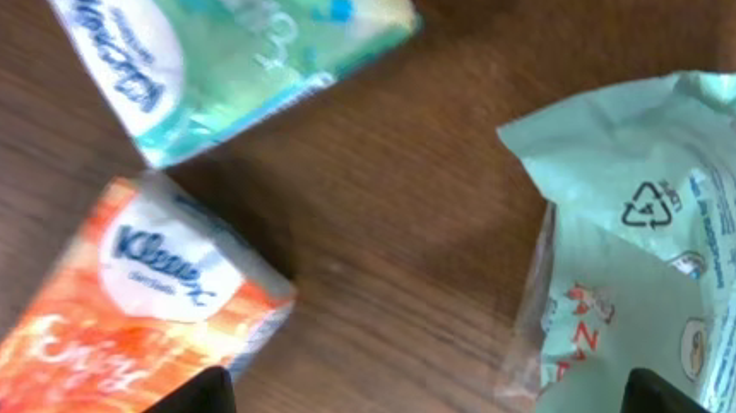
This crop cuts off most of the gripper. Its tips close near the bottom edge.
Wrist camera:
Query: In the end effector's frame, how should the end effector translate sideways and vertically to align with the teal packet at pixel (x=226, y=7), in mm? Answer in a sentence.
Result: It's 42mm left and 58mm up.
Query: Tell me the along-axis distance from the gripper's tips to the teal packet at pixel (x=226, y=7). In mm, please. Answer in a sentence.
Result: The teal packet at pixel (x=226, y=7) is 53mm ahead.
